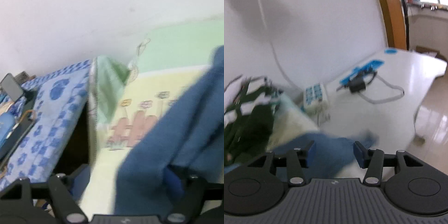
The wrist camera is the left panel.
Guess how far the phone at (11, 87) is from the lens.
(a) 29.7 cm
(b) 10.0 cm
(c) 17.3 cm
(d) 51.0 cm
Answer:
(d) 51.0 cm
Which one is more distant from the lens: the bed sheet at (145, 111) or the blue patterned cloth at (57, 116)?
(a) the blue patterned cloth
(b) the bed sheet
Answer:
(a) the blue patterned cloth
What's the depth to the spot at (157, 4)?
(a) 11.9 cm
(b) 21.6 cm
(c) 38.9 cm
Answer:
(c) 38.9 cm
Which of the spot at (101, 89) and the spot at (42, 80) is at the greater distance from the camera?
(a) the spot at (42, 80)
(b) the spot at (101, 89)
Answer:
(a) the spot at (42, 80)
